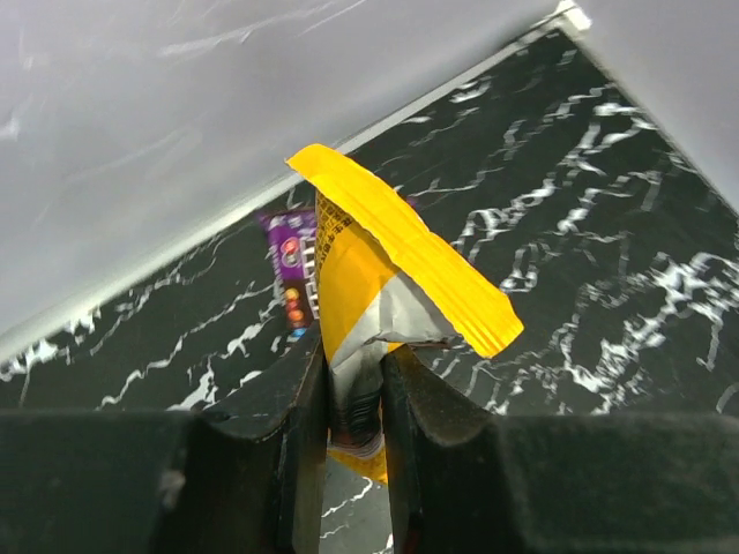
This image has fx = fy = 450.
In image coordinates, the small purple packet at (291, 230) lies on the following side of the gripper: left.
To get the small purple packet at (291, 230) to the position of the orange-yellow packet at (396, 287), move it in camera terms 58 mm to the right, 38 mm down and 238 mm back.
